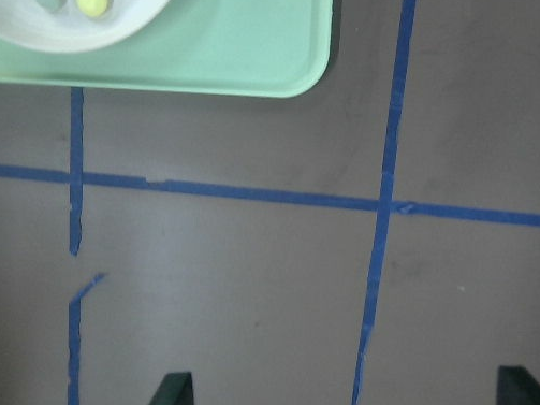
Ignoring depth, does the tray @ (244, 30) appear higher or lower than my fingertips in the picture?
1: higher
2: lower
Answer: 1
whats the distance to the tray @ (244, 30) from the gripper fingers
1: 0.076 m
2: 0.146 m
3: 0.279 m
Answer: 3
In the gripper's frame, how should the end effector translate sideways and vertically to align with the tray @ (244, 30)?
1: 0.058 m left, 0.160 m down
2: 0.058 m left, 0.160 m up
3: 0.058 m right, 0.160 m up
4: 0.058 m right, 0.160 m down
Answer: 2
